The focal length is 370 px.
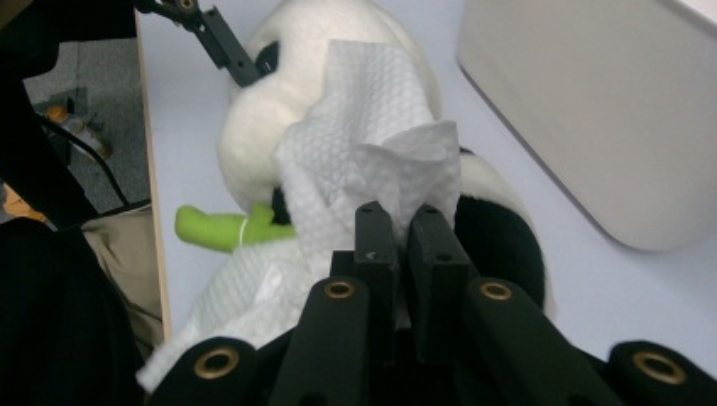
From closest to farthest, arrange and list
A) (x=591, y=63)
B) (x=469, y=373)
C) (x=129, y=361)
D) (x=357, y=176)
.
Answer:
(x=469, y=373) < (x=357, y=176) < (x=591, y=63) < (x=129, y=361)

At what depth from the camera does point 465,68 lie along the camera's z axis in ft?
1.105

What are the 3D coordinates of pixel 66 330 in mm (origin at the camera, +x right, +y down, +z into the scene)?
(-239, 105, 300)

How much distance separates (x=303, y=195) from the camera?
0.413 feet

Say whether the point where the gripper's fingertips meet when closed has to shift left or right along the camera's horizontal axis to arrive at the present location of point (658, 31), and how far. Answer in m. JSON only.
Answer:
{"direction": "right", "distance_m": 0.131}

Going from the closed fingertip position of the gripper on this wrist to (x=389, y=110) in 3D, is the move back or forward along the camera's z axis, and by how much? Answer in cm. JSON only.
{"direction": "forward", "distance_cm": 3.9}

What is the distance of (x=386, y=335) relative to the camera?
7.7 cm

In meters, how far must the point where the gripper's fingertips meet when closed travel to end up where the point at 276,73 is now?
0.116

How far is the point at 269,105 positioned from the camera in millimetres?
181

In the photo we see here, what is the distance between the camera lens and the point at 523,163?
296 millimetres

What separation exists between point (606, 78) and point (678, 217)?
87 millimetres

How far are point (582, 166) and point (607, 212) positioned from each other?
0.114ft

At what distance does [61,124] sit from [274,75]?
1150 mm

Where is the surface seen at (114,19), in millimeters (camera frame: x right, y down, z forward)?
(-735, -554, 1098)

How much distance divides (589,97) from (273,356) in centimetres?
24.0

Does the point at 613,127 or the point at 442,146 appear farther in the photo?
the point at 613,127

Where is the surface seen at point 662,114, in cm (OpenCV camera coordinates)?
(15.5, -4.5, 18.6)

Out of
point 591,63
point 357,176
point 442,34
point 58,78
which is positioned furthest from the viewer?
point 58,78

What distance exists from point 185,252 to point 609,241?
307mm

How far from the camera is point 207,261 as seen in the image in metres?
0.266

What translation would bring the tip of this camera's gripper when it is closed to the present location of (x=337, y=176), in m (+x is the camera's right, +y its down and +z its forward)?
(-0.016, -0.016, 0.022)

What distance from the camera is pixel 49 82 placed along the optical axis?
4.337ft

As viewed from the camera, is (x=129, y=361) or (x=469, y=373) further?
(x=129, y=361)

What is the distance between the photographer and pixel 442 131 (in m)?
0.115

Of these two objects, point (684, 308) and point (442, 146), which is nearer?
point (442, 146)

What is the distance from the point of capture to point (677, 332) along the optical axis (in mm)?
230

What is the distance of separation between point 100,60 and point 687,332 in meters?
1.758
